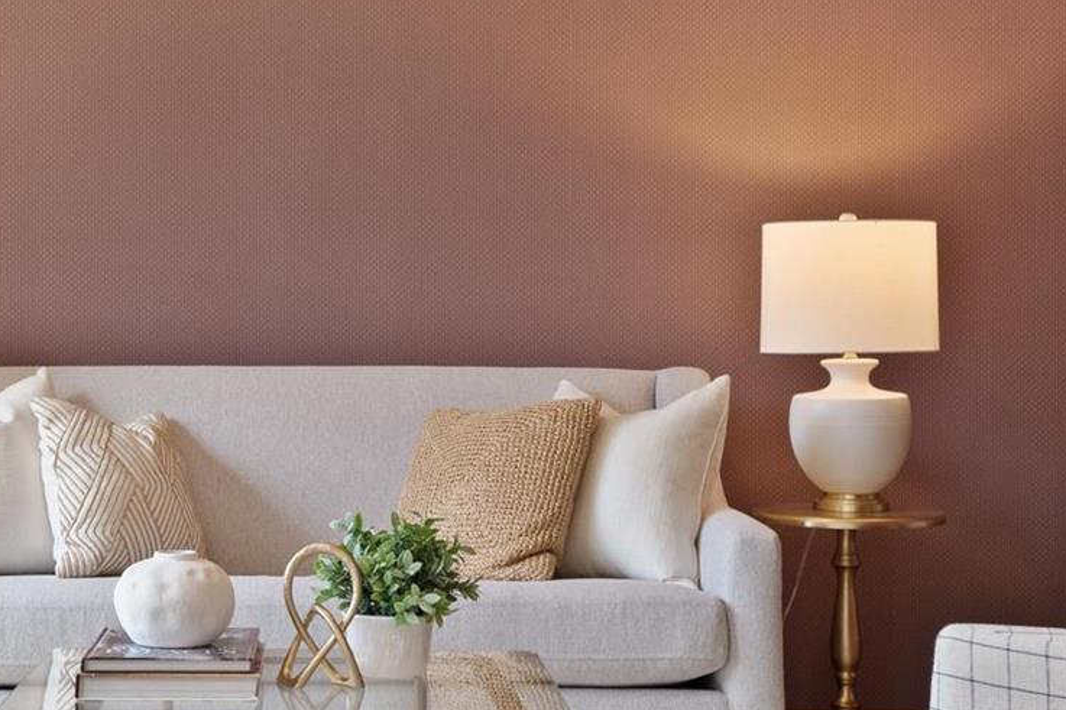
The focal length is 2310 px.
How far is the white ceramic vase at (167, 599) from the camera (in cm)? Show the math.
Opposite edges: (113, 599), (235, 600)
True size ≈ 19.5 cm
Size in pixels = √((235 - 113)² + (600 - 599)²) = 122 px
Depth = focal length · true size / size in pixels = 2310 · 19.5 / 122 = 369.2 cm
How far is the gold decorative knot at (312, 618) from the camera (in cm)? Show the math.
Opposite edges: (318, 542), (320, 683)
True size ≈ 22.3 cm
Size in pixels = √((320 - 318)² + (683 - 542)²) = 141 px
Depth = focal length · true size / size in pixels = 2310 · 22.3 / 141 = 365.3 cm
